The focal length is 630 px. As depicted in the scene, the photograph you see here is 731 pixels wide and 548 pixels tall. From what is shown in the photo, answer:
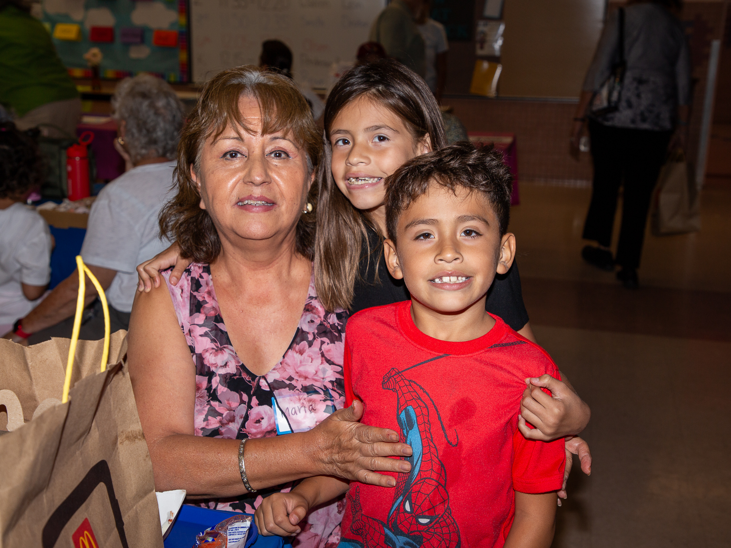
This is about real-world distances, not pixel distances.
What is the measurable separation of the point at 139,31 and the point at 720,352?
7482 millimetres

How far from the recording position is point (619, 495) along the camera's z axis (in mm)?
2552

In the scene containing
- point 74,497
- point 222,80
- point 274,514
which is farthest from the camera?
point 222,80

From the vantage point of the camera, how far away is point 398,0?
16.9 feet

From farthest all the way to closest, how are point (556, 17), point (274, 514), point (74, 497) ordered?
point (556, 17)
point (274, 514)
point (74, 497)

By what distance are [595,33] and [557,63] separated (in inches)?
22.0

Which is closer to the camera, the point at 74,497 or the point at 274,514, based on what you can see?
the point at 74,497

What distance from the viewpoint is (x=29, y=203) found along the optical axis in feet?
10.9

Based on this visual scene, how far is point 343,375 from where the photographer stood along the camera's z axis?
1.43 m

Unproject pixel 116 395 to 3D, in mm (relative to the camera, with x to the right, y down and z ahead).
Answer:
(-353, 173, 880)

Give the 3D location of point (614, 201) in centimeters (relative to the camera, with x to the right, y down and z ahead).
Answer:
(196, -57, 498)

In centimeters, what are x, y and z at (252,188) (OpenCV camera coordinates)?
(-24, -18, 134)

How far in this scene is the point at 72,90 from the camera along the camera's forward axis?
4.48 metres

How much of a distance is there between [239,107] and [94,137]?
341cm

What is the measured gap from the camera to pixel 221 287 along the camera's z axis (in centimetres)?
146

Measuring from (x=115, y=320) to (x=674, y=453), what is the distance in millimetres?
2475

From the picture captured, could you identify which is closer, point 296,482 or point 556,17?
point 296,482

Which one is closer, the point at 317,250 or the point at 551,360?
the point at 551,360

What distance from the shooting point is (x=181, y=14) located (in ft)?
26.2

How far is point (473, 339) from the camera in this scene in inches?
46.6

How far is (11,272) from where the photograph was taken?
8.90 feet

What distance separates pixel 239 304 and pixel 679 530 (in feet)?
6.35

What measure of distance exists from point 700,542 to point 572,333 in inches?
70.0
